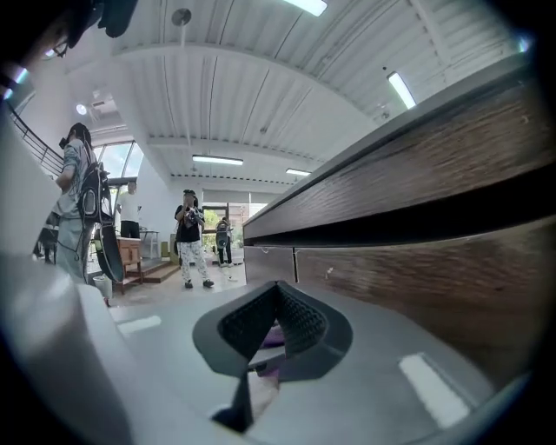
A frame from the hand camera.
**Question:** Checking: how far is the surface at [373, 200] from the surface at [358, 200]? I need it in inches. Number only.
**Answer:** 0.6

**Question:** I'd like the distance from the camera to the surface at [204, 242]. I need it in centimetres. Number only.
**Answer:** 405.3

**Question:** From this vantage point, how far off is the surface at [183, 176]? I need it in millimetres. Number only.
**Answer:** 3803

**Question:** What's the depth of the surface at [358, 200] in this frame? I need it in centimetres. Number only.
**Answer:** 10.9

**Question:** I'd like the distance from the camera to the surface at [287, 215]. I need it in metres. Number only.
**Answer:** 0.227

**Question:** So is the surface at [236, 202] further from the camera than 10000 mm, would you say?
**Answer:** No

